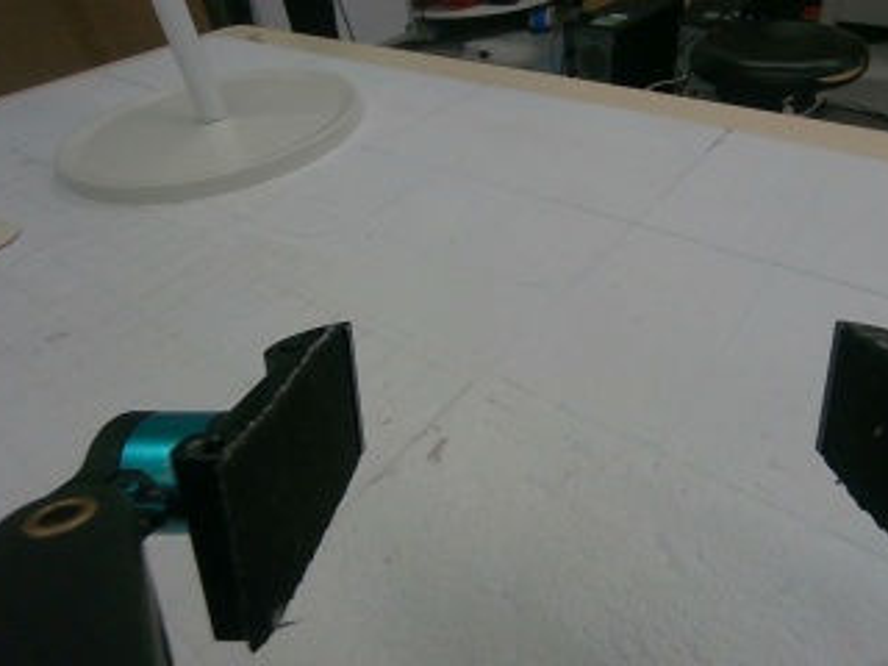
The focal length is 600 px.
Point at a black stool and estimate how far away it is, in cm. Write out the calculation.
Location: (770, 62)
Endpoints: (692, 65), (867, 65)
Size in pixels = 867 - 692 = 175 px
True size ~ 29.0 cm
Depth = focal length * true size / size in pixels = 600 * 29.0 / 175 = 99.4 cm
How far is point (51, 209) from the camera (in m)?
0.371
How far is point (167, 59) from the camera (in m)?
0.610
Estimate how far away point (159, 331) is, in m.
0.269
